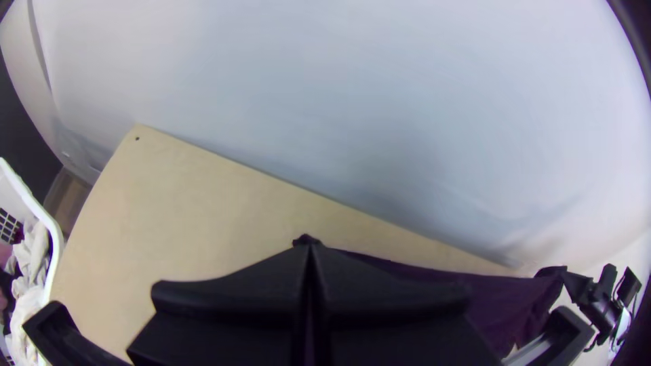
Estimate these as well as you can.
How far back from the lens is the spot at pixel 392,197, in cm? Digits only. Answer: 35.4
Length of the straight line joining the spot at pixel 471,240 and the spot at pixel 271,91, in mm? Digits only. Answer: 506
